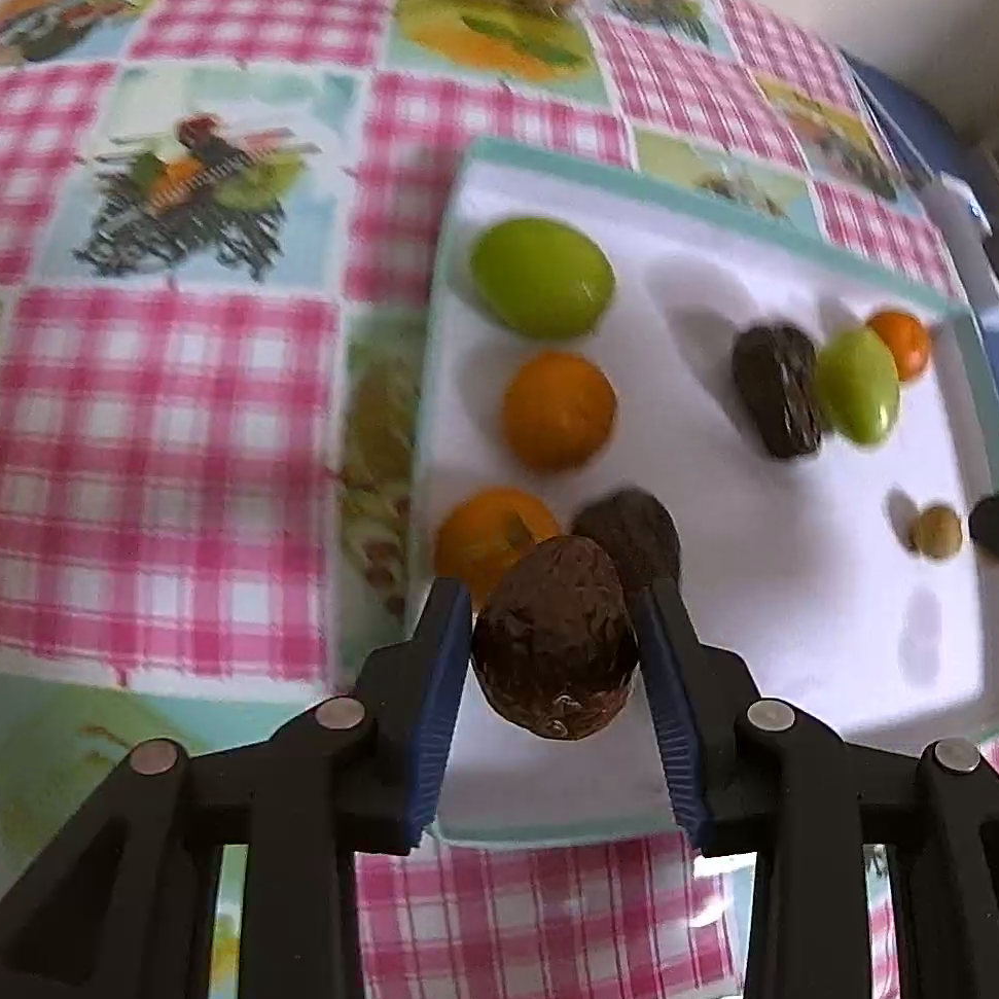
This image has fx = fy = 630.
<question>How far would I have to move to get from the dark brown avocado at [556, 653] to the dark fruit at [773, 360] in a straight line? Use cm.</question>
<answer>roughly 15.6 cm</answer>
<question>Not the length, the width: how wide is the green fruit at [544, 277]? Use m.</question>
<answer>0.048 m, roughly.</answer>
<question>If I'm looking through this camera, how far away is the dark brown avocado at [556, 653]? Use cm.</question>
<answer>Its depth is about 10.9 cm.</answer>
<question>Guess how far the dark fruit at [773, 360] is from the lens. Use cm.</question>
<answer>The camera is 22.4 cm from the dark fruit at [773, 360].</answer>
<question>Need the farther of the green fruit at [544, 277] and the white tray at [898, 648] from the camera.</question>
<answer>The white tray is further.</answer>
